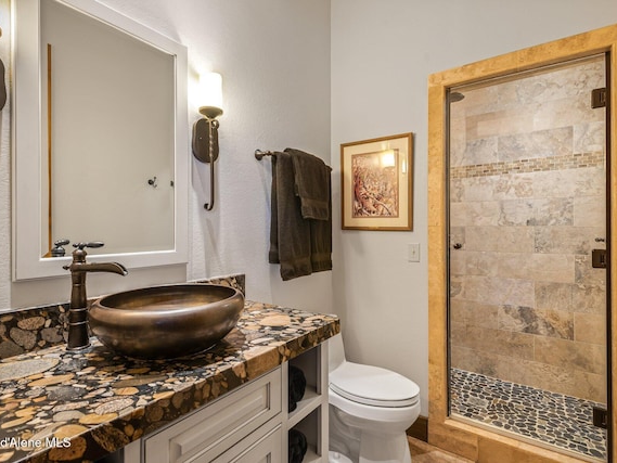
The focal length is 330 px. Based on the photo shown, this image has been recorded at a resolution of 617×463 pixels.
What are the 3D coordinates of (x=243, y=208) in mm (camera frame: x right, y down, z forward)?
(-310, -108, 1582)

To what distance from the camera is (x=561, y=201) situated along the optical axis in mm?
2430

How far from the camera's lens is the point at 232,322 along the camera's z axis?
33.8 inches

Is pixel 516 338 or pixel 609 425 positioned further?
pixel 516 338

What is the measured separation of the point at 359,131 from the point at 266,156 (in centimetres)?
75

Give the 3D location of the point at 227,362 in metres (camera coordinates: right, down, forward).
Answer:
(-0.19, 0.31, 0.78)

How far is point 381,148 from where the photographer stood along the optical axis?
2.05 meters

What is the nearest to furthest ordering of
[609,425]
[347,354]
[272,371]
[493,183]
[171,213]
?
[272,371]
[171,213]
[609,425]
[347,354]
[493,183]

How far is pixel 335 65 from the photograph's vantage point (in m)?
2.24

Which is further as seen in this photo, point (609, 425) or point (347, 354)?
point (347, 354)

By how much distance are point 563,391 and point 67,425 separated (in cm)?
296

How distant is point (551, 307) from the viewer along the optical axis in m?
2.49

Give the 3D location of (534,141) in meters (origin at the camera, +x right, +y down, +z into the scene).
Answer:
(1.71, -0.68, 2.54)

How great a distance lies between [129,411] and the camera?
1.86ft

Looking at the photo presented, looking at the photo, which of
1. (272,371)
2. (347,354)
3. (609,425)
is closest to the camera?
(272,371)

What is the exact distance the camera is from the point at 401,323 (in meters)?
2.00

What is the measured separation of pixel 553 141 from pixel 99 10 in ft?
9.24

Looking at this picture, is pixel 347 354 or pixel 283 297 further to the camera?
pixel 347 354

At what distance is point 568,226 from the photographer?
2.41 meters

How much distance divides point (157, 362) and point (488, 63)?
6.48ft

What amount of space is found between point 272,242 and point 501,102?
2098 mm

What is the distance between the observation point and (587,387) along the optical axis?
2.19 m

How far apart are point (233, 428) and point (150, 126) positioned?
1.04 meters
